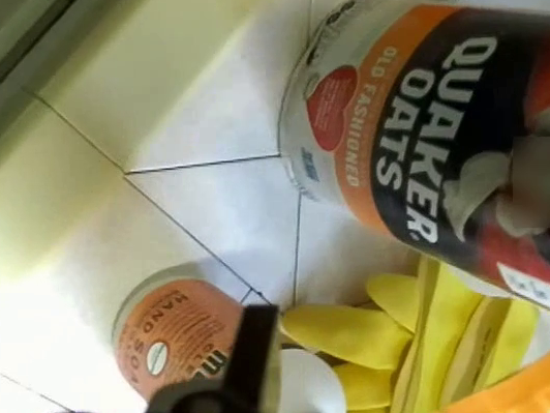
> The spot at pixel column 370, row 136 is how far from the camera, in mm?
355 mm.
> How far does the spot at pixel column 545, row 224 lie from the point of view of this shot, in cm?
Around 27.5 cm.
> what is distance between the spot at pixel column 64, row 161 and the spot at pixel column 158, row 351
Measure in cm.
9.5 cm
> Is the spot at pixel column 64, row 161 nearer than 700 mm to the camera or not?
yes
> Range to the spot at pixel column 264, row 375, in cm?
Maybe 12.8 cm.
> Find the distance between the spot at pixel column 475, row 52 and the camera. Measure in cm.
That's 32.5 cm.
